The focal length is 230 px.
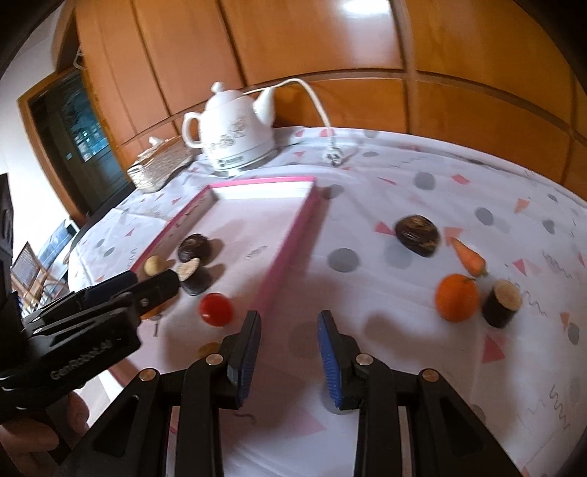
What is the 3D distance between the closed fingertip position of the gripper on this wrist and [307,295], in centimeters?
6.6

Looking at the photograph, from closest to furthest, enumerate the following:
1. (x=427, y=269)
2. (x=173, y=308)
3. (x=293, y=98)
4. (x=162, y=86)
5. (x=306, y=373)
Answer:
(x=306, y=373) < (x=427, y=269) < (x=173, y=308) < (x=293, y=98) < (x=162, y=86)

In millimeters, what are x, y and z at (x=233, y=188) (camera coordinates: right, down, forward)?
(-85, -105, 333)

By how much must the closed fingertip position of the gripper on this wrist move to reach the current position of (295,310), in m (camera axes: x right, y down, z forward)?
(0.005, 0.009, 0.056)

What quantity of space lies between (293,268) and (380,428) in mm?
176

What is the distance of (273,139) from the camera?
438 millimetres

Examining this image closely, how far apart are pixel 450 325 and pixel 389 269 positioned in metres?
0.078

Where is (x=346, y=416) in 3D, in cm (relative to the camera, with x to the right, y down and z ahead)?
(3.9, 10.6, 11.9)

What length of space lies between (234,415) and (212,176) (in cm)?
45.4

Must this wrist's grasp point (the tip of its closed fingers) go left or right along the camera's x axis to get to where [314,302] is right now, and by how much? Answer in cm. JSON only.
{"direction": "right", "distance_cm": 2.1}

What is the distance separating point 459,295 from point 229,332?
187mm

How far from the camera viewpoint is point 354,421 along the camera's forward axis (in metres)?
0.115

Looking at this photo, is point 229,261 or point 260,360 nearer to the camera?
point 260,360

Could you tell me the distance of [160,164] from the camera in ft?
1.679

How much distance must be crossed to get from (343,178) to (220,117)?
0.259 m

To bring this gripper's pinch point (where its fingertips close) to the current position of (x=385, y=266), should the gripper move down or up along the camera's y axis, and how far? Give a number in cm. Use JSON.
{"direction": "up", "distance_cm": 2.7}

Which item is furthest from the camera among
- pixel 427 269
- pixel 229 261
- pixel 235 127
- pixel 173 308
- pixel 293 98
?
pixel 293 98

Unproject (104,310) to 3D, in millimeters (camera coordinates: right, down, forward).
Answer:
(-90, 26, 81)

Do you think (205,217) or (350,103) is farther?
(350,103)

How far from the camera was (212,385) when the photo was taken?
6.5 centimetres

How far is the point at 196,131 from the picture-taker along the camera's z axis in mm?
649

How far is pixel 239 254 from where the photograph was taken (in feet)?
0.815

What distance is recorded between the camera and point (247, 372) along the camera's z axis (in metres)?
0.079

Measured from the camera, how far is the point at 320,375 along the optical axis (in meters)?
0.143

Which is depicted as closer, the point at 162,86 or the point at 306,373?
the point at 306,373

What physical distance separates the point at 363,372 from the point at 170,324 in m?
0.196

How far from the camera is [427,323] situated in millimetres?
150
